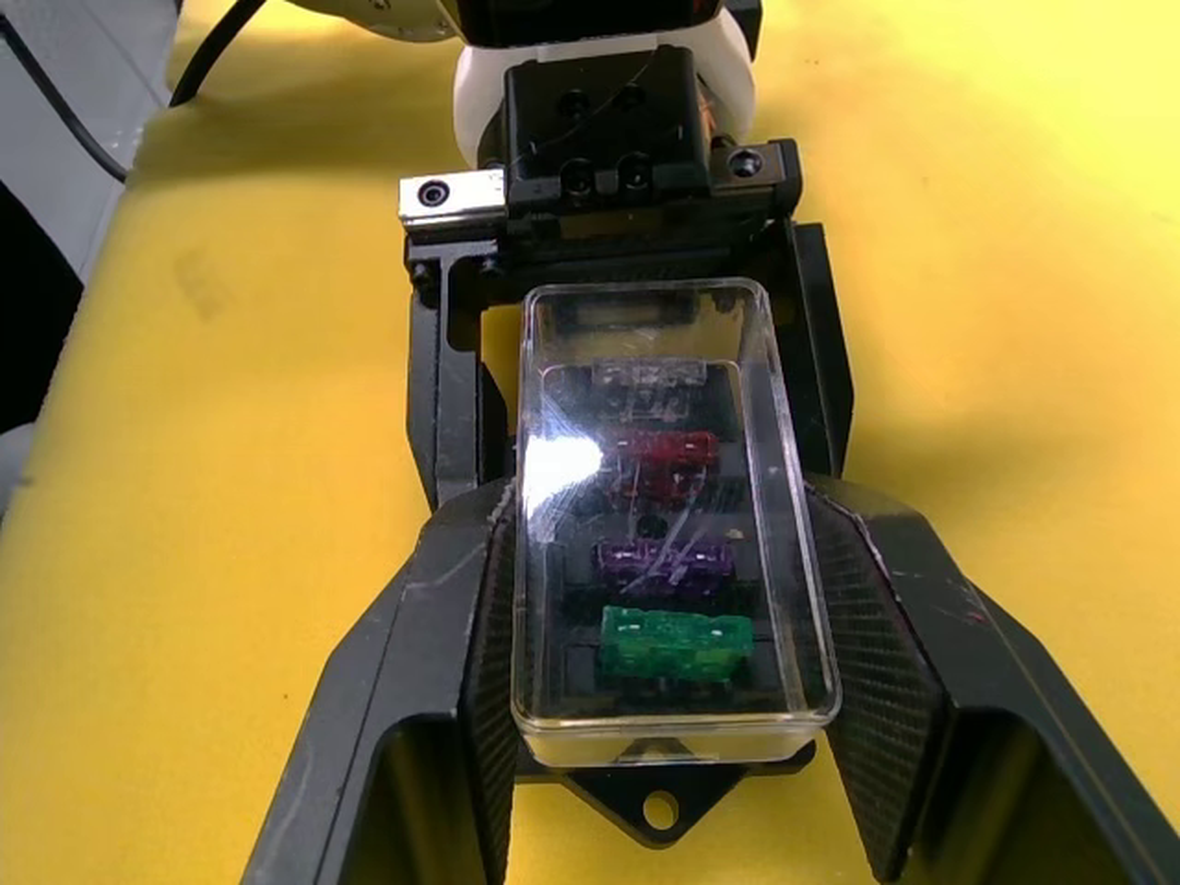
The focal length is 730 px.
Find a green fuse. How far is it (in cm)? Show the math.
Position in the image: (646, 644)
Edges: (602, 640), (751, 651)
Apparent size = √((751 − 602)² + (651 − 640)²) = 149 px
True size ≈ 1.7 cm
Distance from the camera = focal length × true size ÷ apparent size = 730 × 1.7 ÷ 149 = 8.3 cm
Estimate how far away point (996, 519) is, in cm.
13.2
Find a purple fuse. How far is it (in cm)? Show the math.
Position in the image: (633, 566)
Edges: (598, 568), (732, 568)
Apparent size = 732 − 598 = 134 px
True size ≈ 1.7 cm
Distance from the camera = focal length × true size ÷ apparent size = 730 × 1.7 ÷ 134 = 9.3 cm
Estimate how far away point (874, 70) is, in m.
0.210
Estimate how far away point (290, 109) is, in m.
0.219
